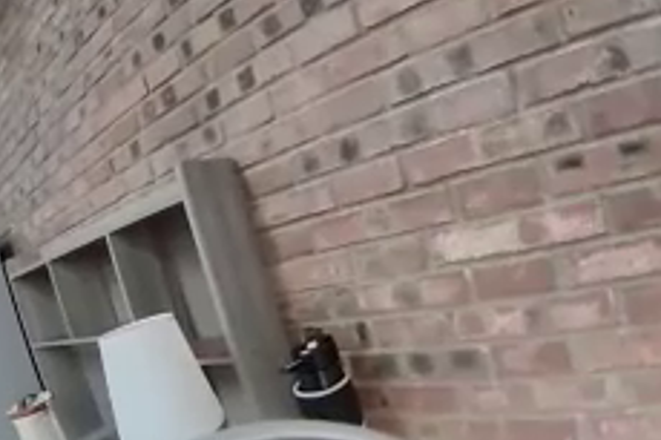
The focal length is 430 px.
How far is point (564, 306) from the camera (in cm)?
50.8
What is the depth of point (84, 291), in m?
1.032
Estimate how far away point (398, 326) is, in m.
0.656
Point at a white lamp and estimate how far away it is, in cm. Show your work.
Pixel: (162, 395)
Opposite edges: (112, 404), (199, 365)
Span in the image = √((199 − 112)² + (404 − 365)²) = 95 px
Physical span ≈ 13.2 cm
Distance from the camera = focal length × physical span / span in the image = 430 × 13.2 / 95 = 59.7 cm
